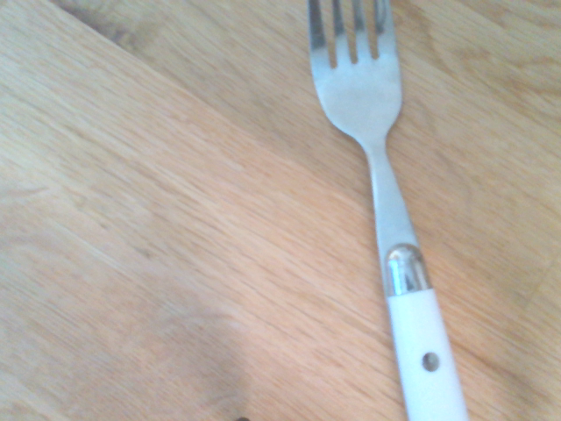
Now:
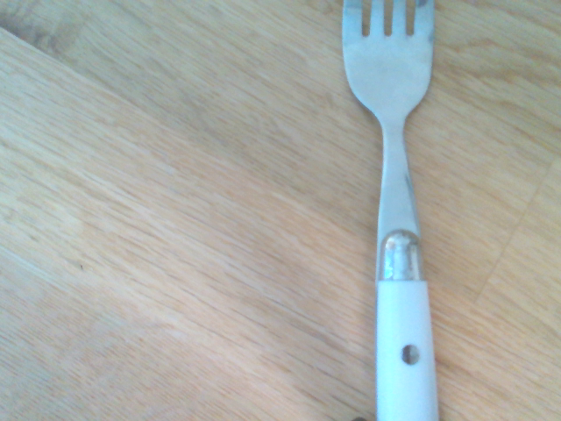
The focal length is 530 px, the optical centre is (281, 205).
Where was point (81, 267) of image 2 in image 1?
[148, 256]
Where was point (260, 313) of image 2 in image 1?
[317, 309]
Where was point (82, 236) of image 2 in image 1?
[150, 225]
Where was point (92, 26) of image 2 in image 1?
[169, 28]
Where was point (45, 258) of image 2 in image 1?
[113, 244]
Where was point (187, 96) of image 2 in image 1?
[256, 99]
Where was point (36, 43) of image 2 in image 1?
[116, 39]
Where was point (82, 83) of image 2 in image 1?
[158, 81]
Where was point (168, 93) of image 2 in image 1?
[239, 95]
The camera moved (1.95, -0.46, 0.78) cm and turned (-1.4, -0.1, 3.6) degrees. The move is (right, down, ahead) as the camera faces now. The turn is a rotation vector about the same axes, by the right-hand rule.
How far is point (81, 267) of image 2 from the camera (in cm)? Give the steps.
Match in image 1: (148, 256)
Lens distortion: small
Corrected for the turn = (148, 256) rotated by (1.4, 0.1, -3.6) degrees = (152, 251)
Parallax in x = 152 - 81 = 71 px
Pixels from centre = 152 - 281 = -129 px
Depth = (focal length · move right - pixels from centre · move ahead) / parallax = (530 · 1.95 - (-129) · 0.78) / 71 = (1033.5 - (-100.62)) / 71 = 1134.12 / 71 = 16.0 cm
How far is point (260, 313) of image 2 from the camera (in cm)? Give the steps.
Match in image 1: (317, 309)
Lens distortion: small
Corrected for the turn = (317, 309) rotated by (1.4, 0.1, -3.6) degrees = (324, 293)
Parallax in x = 324 - 260 = 64 px
Pixels from centre = 324 - 281 = 43 px
Depth = (focal length · move right - pixels from centre · move ahead) / parallax = (530 · 1.95 - 43 · 0.78) / 64 = (1033.5 - 33.54) / 64 = 999.96 / 64 = 15.6 cm
